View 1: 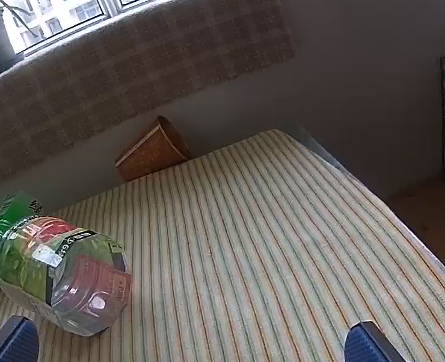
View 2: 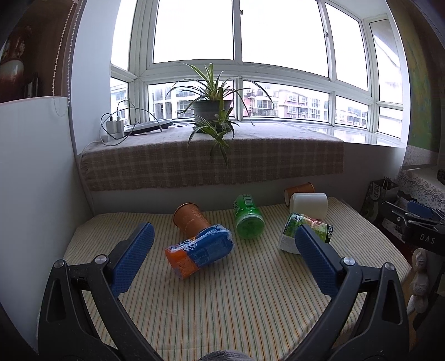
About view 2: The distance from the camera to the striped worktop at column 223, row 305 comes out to 218 millimetres.
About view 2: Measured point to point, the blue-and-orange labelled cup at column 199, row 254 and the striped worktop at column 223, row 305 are 99 millimetres apart.
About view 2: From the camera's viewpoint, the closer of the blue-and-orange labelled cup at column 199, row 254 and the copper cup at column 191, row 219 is the blue-and-orange labelled cup.
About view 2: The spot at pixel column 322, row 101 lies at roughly 1245 millimetres from the camera.
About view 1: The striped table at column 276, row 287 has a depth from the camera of 260 millimetres.
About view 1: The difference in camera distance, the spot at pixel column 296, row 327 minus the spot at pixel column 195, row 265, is -79 millimetres.
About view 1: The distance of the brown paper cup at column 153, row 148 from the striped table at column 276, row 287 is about 263 millimetres.
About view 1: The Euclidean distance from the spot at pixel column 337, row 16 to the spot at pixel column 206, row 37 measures 198 millimetres.
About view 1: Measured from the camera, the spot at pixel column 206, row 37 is 456 millimetres away.
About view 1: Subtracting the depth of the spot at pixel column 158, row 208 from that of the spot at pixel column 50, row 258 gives -163 millimetres.
